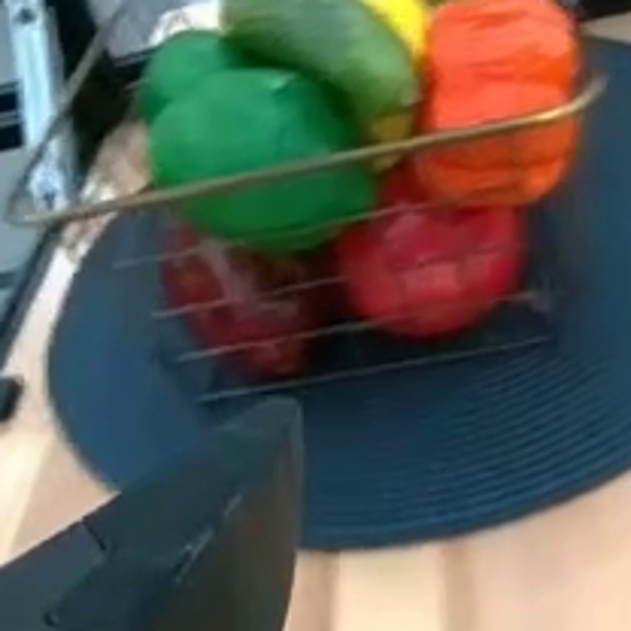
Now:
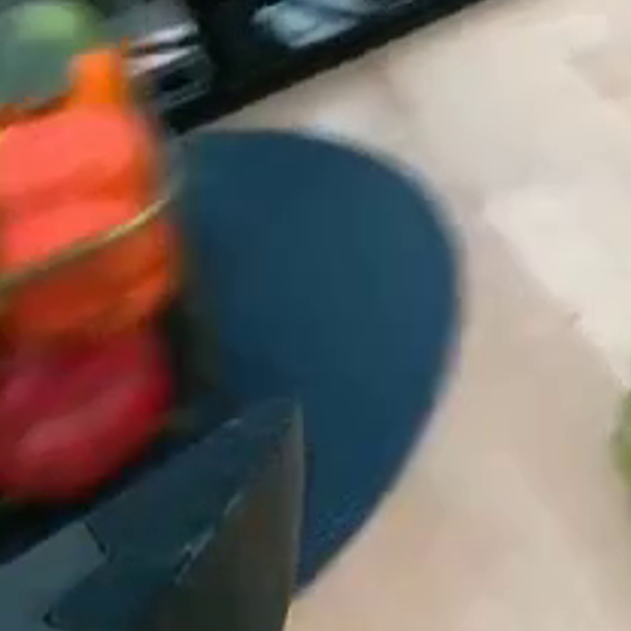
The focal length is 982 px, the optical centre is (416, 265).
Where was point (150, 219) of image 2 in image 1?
[576, 111]
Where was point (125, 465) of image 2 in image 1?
[464, 324]
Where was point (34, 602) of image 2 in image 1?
on the gripper
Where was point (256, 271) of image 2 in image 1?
[604, 178]
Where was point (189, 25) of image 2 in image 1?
out of view
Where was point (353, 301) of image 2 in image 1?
out of view
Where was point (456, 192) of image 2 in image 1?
out of view
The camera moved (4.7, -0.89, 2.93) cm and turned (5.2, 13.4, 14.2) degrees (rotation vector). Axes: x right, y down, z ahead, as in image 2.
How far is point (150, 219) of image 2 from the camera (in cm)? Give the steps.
Match in image 1: (576, 111)
Lens distortion: small
Without the rotation = (576, 111) rotated by (-5.2, -13.4, -14.2) degrees = (316, 196)
Shift in x = 316 - 150 = 166 px
Pixels from centre = 316 - 416 = -100 px
Depth = (focal length * move right - pixels from centre * move ahead) / shift = (982 * 4.7 - (-100) * 2.93) / 166 = (4615.4 - (-293)) / 166 = 4908.4 / 166 = 29.6 cm
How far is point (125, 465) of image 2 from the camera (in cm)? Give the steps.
Match in image 1: (464, 324)
Lens distortion: small
Without the rotation = (464, 324) rotated by (-5.2, -13.4, -14.2) degrees = (259, 430)
Shift in x = 259 - 125 = 134 px
Pixels from centre = 259 - 416 = -157 px
Depth = (focal length * move right - pixels from centre * move ahead) / shift = (982 * 4.7 - (-157) * 2.93) / 134 = (4615.4 - (-460.01)) / 134 = 5075.41 / 134 = 37.9 cm
